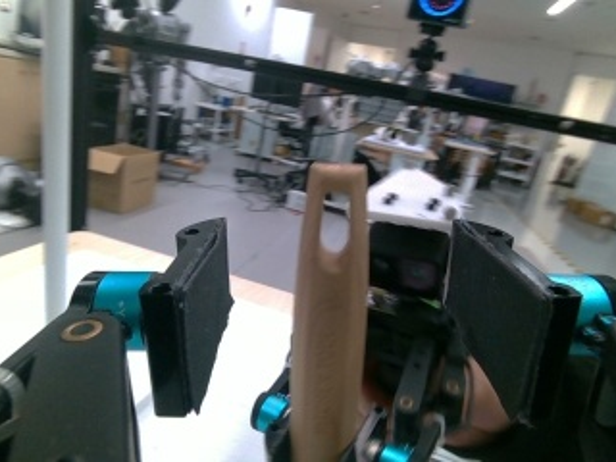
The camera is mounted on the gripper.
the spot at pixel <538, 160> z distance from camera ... 198.5 inches
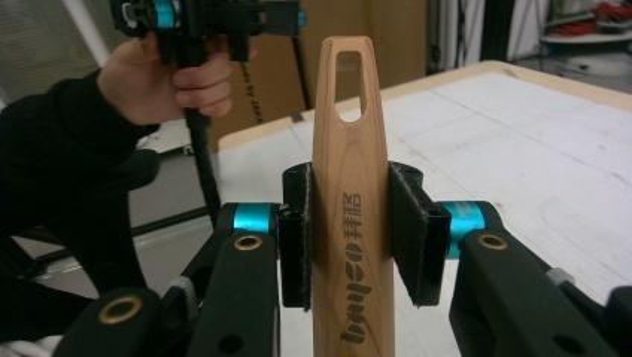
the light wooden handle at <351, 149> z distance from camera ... 3.3 inches
